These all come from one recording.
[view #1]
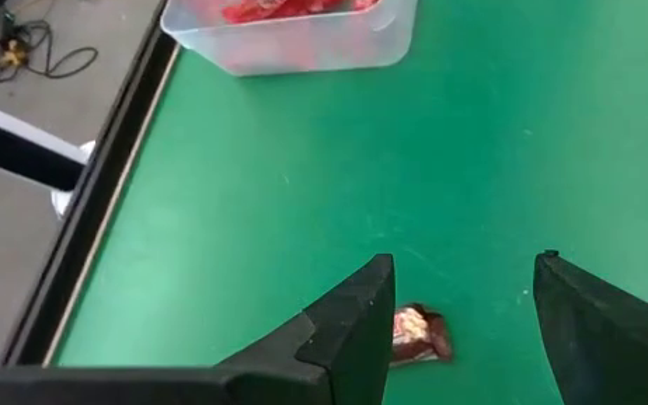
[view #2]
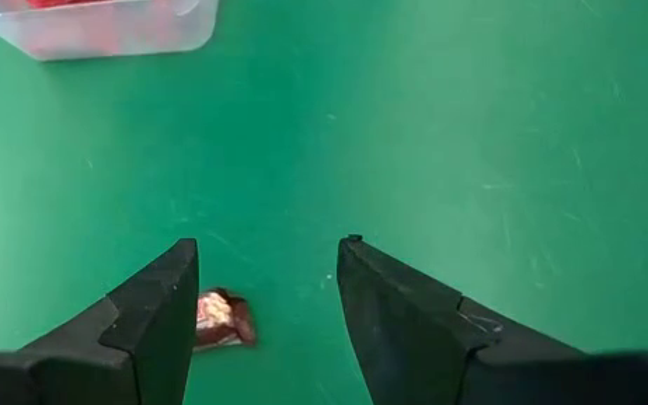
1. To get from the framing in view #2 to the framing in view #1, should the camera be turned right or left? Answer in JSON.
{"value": "left"}
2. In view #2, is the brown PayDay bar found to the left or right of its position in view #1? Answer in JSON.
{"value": "left"}
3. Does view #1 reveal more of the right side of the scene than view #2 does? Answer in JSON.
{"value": "no"}
